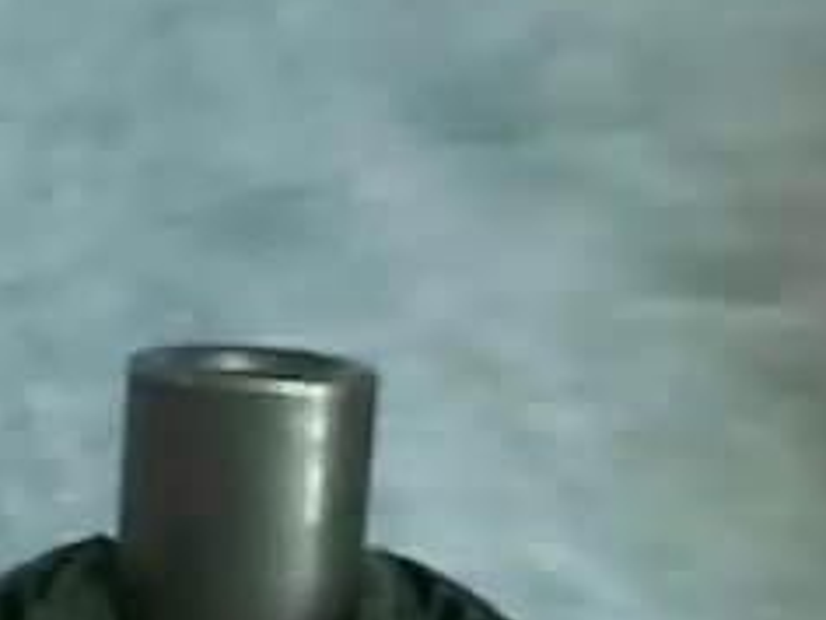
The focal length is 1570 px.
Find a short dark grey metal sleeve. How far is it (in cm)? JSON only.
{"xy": [243, 439], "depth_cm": 11.0}
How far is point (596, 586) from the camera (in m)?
0.153
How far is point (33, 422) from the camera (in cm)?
15.1
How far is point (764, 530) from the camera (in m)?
0.152
